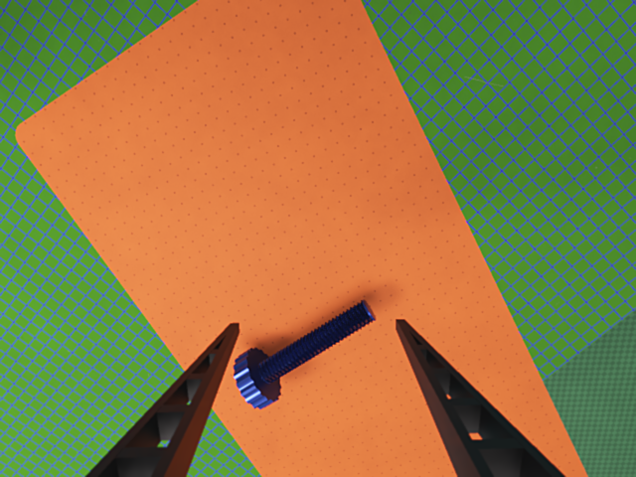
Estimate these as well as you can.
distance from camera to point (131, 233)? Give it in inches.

The camera is 11.5 inches from point (131, 233).

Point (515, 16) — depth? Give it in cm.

Approximately 24.5 centimeters.

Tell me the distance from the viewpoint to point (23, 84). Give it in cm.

The depth is 26.6 centimeters.

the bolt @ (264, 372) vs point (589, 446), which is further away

Point (589, 446) is farther.

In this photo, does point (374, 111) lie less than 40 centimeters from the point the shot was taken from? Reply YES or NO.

YES.

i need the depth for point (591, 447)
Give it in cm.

I'd say 104.7 centimeters.

